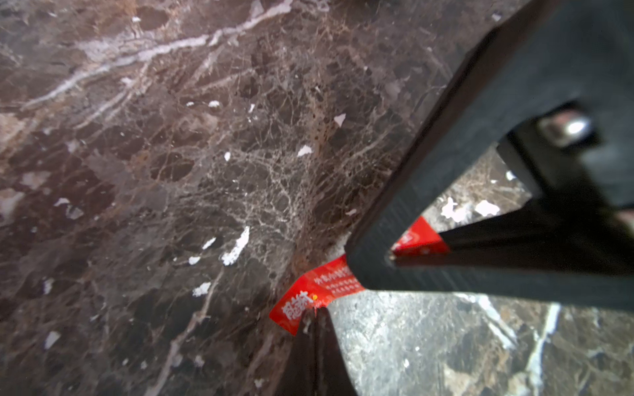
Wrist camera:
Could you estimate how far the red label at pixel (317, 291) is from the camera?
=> 9.4 centimetres
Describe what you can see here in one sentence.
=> A black gripper is at a small red packet with pale printing, over a dark brown veined marble surface scattered with small white flecks.
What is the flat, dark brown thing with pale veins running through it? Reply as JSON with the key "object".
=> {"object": "marble surface"}
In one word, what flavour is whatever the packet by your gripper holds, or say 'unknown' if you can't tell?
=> Unknown
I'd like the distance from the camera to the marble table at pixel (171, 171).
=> 11.0 centimetres
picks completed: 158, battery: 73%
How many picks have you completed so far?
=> 158 picks
